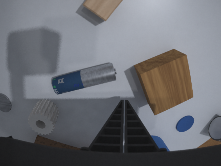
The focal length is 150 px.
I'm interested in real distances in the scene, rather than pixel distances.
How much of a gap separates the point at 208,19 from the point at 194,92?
0.250ft

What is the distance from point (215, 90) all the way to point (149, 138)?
12.1cm

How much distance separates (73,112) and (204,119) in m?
0.159

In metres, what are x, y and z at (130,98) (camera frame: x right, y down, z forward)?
(0.018, 0.014, 0.136)

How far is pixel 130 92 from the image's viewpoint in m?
0.133

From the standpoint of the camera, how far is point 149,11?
0.105m

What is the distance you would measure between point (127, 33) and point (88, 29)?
30 mm

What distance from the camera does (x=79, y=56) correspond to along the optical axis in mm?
116

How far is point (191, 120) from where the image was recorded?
0.154 meters

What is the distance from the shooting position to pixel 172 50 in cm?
11.7

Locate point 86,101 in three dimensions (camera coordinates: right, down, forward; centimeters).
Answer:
(-2.2, 1.7, 13.4)

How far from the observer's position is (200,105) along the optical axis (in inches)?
5.86

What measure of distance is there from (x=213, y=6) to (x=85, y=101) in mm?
152

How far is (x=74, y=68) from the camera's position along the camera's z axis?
0.120 metres

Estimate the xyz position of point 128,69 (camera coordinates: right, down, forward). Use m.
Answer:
(0.015, -0.011, 0.124)

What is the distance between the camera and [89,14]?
4.06 inches

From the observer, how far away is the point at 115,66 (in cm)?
12.2
